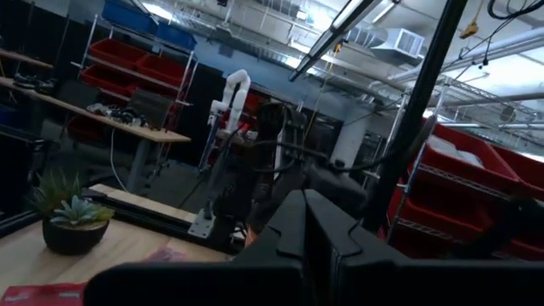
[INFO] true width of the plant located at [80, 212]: 4.7 cm.
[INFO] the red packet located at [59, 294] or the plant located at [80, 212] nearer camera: The red packet.
